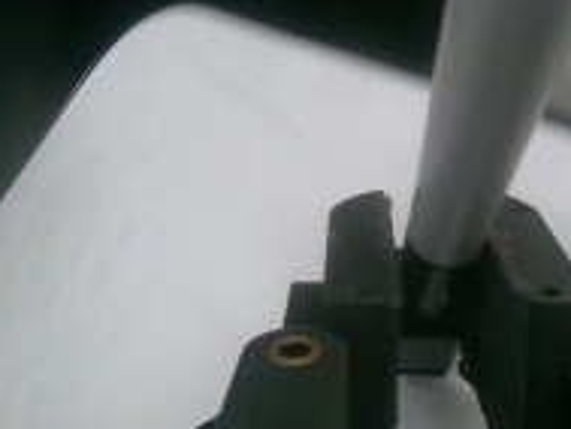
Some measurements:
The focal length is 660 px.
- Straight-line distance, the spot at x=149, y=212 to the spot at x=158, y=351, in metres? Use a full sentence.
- The straight-line distance between the spot at x=149, y=212 and the spot at x=158, y=351 is 0.038 m.
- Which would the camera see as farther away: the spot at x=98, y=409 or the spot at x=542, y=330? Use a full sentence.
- Of the two, the spot at x=98, y=409 and the spot at x=542, y=330, the farther is the spot at x=98, y=409.
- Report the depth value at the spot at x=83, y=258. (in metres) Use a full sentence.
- The distance from the camera to the spot at x=83, y=258 is 0.184 m.
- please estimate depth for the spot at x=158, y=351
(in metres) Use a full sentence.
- Looking through the camera, the spot at x=158, y=351 is about 0.154 m away.
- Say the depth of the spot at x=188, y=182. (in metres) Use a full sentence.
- In this image, the depth of the spot at x=188, y=182 is roughly 0.171 m.
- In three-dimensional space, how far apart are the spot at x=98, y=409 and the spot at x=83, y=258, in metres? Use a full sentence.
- The distance separating the spot at x=98, y=409 and the spot at x=83, y=258 is roughly 0.044 m.
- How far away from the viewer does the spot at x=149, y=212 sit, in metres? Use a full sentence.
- The distance from the camera to the spot at x=149, y=212 is 0.175 m.
